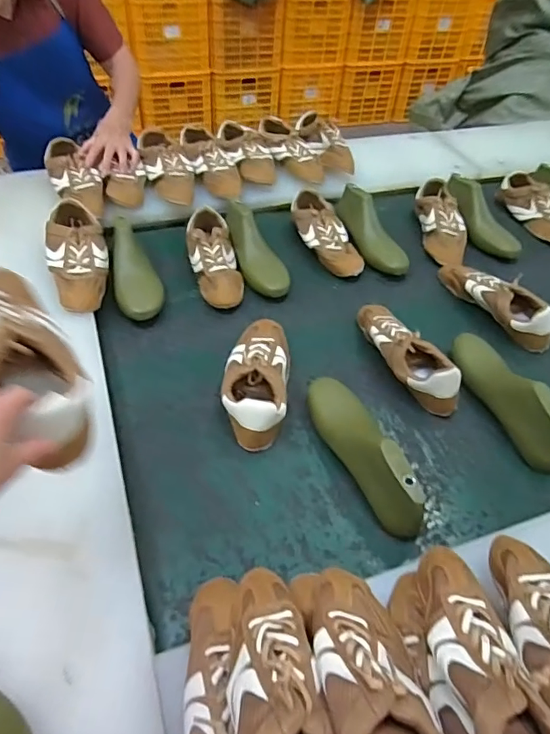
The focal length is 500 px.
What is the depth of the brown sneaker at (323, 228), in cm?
106.6
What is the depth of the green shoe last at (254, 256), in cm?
101.3
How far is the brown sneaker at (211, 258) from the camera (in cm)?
99.4
